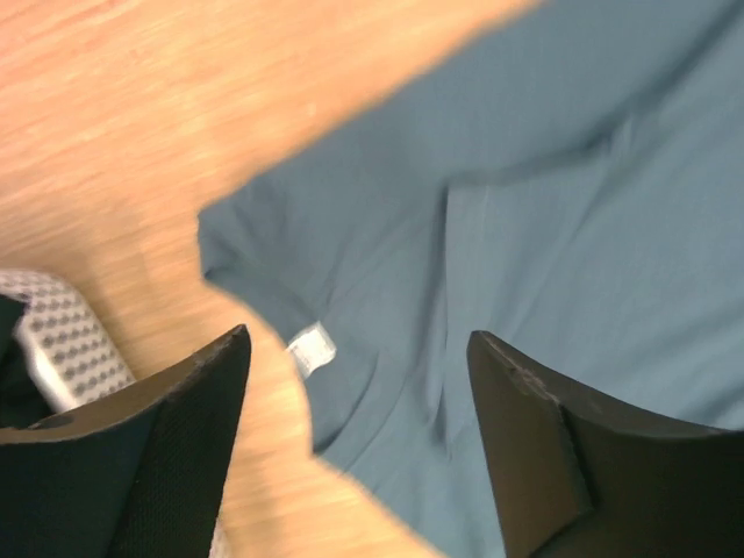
How wide is the small white tag, so I know how far to open the claw? A rough figure will do. Don't use digits.
Three centimetres.
What depth would a depth sensor at the camera report for the cloth at (541, 197)? A rough figure will do. Don't use digits.
Thirty centimetres.
